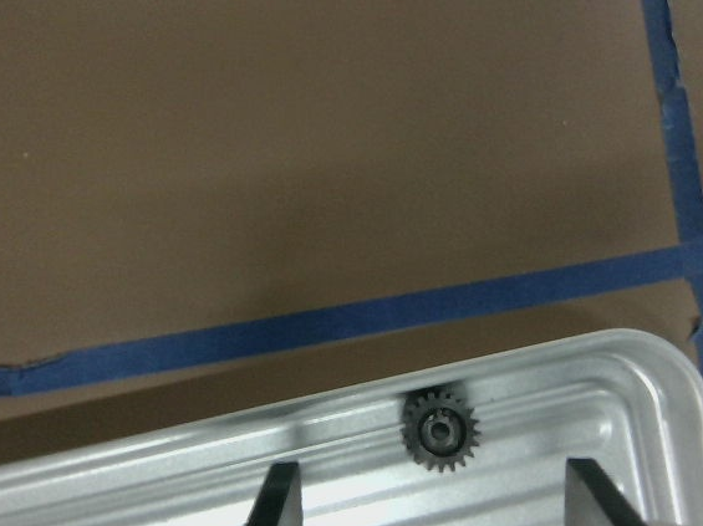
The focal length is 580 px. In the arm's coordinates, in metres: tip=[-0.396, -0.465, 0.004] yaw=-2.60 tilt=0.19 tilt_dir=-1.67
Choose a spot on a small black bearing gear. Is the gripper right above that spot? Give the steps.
Small black bearing gear: at (439, 430)
Going straight down, the gripper lands at: (426, 479)
Gap right in the image ≈ 0.003 m
Gap up in the image ≈ 0.016 m
Image right, in the arm's axes = (cos(yaw), sin(yaw)) = (cos(-2.60), sin(-2.60)) = (-0.857, -0.516)
Image up, in the arm's axes = (-sin(yaw), cos(yaw)) = (0.516, -0.857)
Move = gap right * image right + gap up * image up = 0.003 * (-0.857, -0.516) + 0.016 * (0.516, -0.857) = (0.006, -0.015) m
Goal = tip + move = (-0.396, -0.465) + (0.006, -0.015) = (-0.390, -0.480) m
Distance to move = sqrt(0.006^2 + (-0.015)^2) = 0.016 m
Lined up (within 0.02 m)? 0.016 < 0.02, so yes
